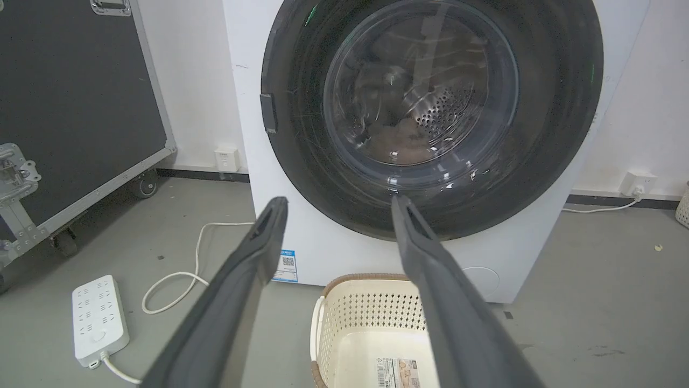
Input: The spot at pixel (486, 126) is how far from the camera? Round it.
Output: 46 centimeters.
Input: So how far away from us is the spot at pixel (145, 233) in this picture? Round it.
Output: 90 centimeters.
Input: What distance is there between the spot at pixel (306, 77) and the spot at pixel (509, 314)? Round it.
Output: 71 centimeters.
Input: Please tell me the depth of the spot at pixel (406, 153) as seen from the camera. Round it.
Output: 51 centimeters.
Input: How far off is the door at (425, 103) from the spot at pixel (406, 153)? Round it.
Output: 10 centimeters.
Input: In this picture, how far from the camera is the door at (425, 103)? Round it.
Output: 46 centimeters.
